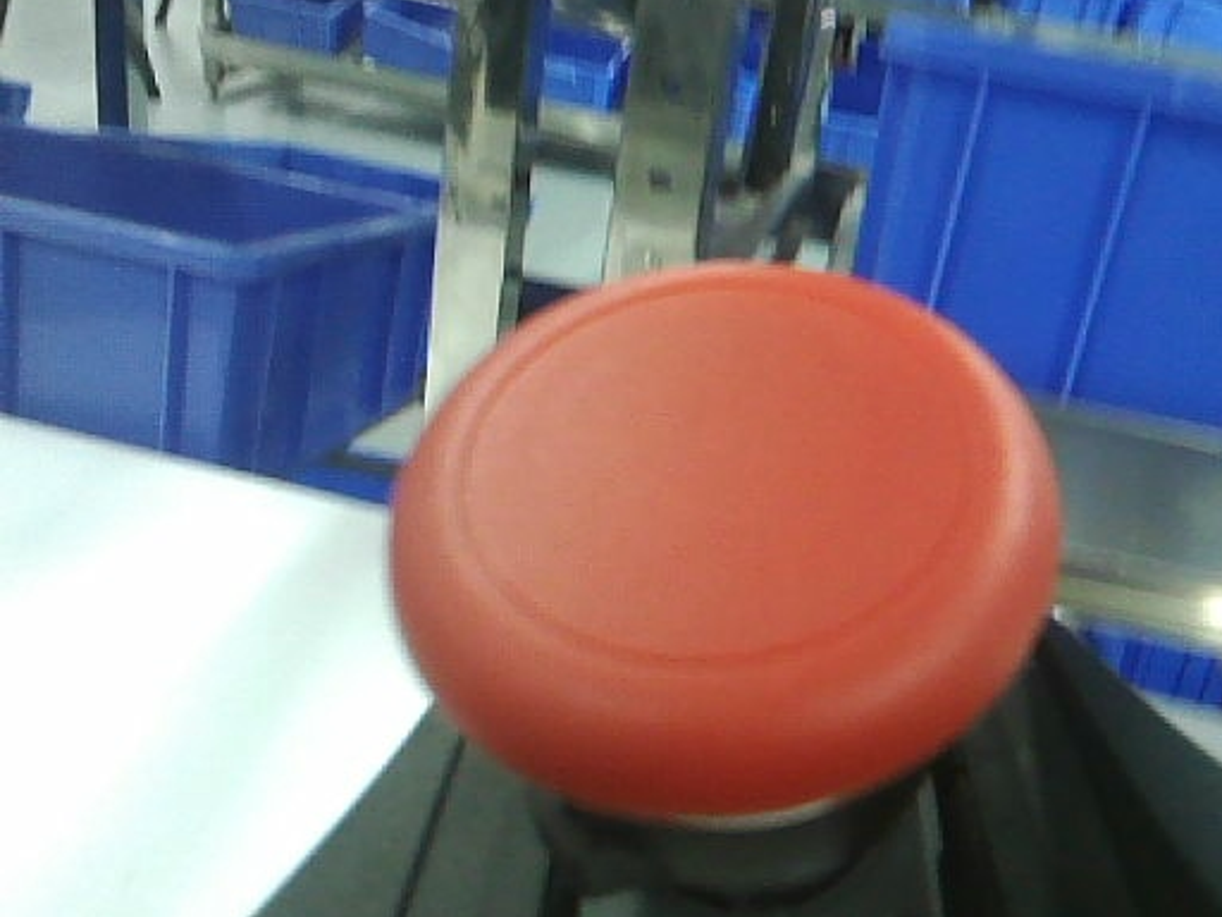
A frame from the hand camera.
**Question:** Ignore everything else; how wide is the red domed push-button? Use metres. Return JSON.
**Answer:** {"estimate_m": 0.042}

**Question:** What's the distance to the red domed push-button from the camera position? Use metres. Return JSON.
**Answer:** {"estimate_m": 0.076}

